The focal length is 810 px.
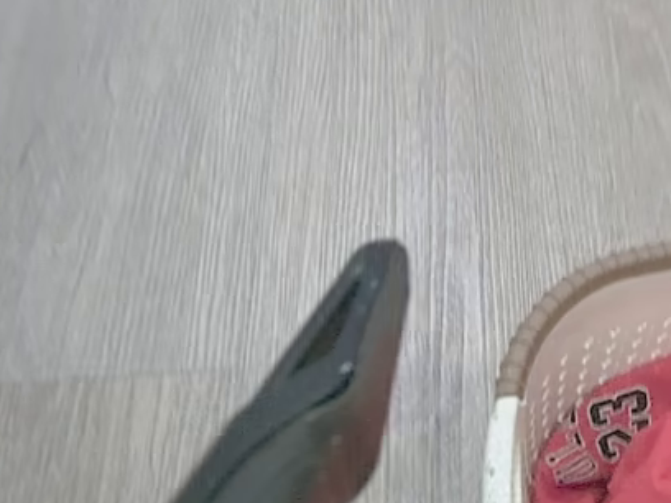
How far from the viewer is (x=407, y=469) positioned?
440 mm

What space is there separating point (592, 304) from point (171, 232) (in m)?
0.287

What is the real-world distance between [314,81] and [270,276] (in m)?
0.145

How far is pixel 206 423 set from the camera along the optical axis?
18.52 inches

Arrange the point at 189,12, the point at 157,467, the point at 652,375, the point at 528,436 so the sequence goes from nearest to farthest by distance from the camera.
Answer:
the point at 528,436 → the point at 652,375 → the point at 157,467 → the point at 189,12

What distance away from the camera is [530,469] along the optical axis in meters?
0.367

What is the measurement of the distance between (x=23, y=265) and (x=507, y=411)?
1.119 feet

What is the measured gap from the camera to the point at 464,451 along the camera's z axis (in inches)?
17.23

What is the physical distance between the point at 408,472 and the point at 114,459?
14.9 centimetres

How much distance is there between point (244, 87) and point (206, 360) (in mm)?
189

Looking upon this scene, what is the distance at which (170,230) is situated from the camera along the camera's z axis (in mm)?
529

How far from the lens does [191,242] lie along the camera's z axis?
52.4 cm

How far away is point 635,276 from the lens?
31.6cm

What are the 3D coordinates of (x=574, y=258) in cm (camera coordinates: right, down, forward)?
(14.1, 0.6, 47.5)

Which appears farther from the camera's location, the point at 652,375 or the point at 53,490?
the point at 53,490

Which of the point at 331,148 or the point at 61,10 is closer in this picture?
the point at 331,148

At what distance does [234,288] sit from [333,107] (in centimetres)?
13.6

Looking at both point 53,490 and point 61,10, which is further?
point 61,10

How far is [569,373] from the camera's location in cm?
36.4

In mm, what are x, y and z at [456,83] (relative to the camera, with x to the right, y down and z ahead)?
(79, -116, 549)

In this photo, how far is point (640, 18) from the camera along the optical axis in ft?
1.807

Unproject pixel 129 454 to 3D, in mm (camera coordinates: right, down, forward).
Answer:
(-100, 101, 471)

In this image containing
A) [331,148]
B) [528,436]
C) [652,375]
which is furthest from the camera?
[331,148]
